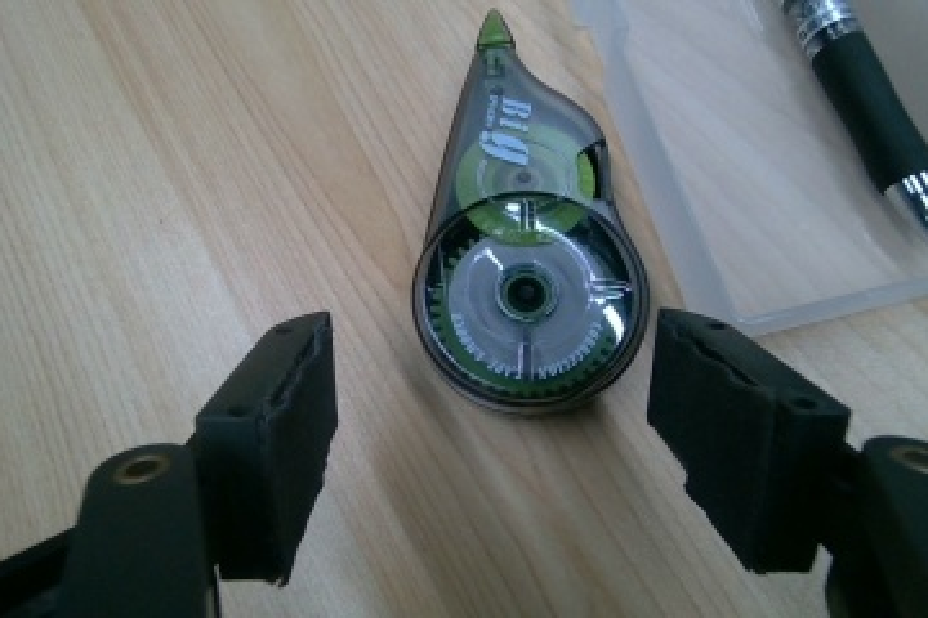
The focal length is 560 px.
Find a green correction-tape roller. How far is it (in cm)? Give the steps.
Pixel: (529, 276)
Endpoints: (504, 410), (576, 107)
Apparent size = √((576 - 504)² + (410 - 107)²) = 311 px
True size ≈ 7.1 cm
Depth = focal length · true size / apparent size = 560 · 7.1 / 311 = 12.8 cm
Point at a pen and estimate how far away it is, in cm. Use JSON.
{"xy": [893, 150], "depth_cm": 12.4}
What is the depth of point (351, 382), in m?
0.128
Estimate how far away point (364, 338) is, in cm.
13.1
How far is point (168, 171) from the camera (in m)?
0.150
